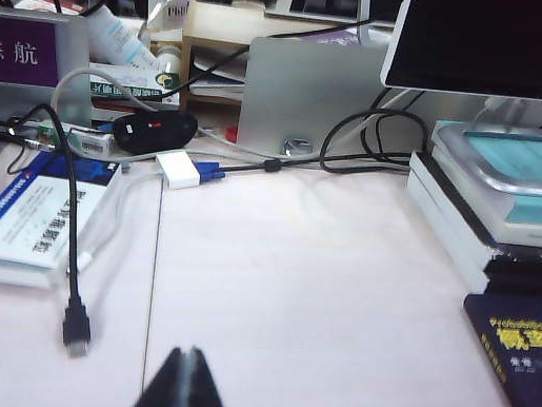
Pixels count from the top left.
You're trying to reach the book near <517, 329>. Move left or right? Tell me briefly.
Right!
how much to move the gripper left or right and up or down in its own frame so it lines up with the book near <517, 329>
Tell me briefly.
Move 257 mm right and 246 mm down.
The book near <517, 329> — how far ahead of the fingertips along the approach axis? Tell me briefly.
About 241 mm, forward only.
